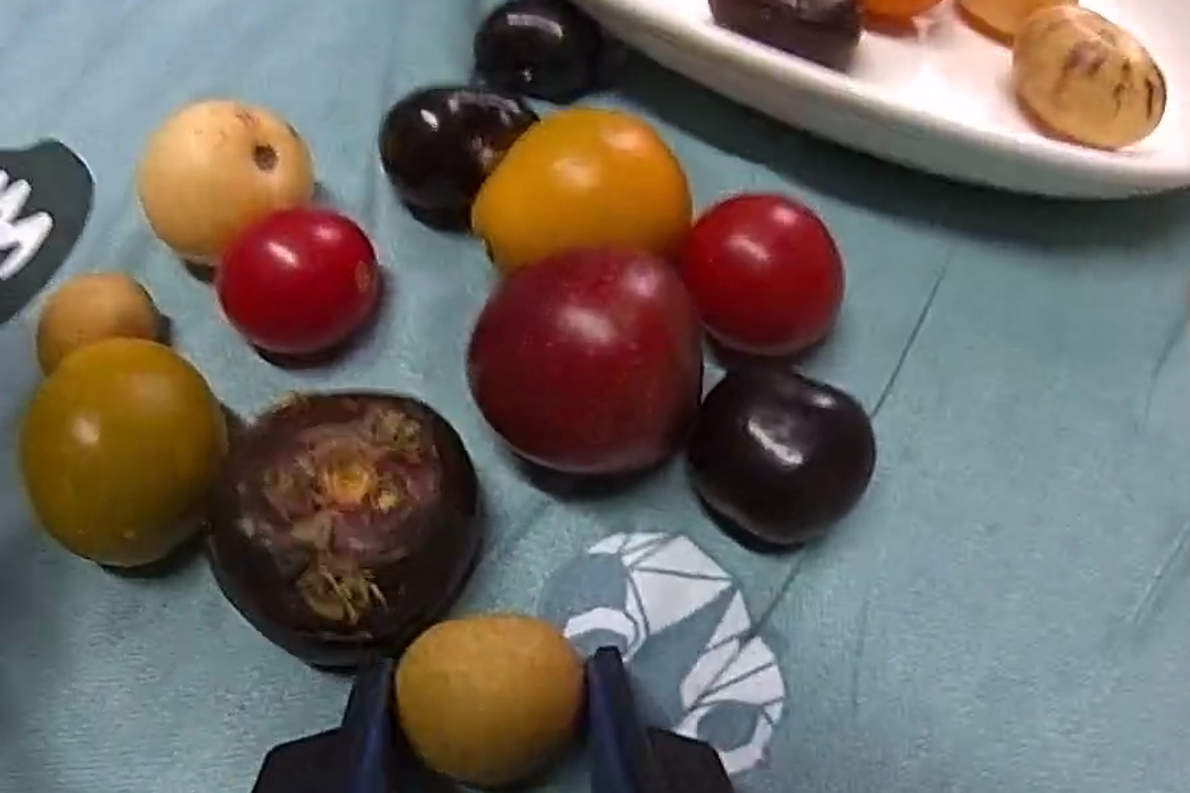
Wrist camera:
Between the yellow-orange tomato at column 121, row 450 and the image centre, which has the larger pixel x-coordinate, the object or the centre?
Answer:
the centre
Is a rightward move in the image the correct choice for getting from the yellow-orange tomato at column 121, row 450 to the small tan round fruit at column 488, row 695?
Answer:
yes
